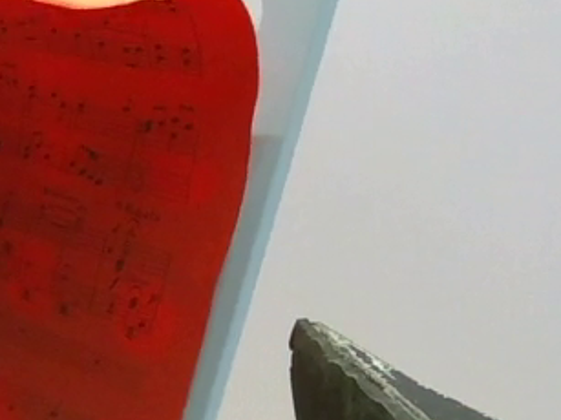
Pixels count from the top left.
The scene depth at the point at (147, 24) is 0.215 m.
The scene depth at the point at (48, 384) is 0.233 m.
The scene depth at the point at (63, 302) is 0.232 m.
The scene depth at the point at (21, 112) is 0.242 m.
The scene depth at the point at (33, 309) is 0.236 m.
The scene depth at the point at (205, 249) is 0.219 m.
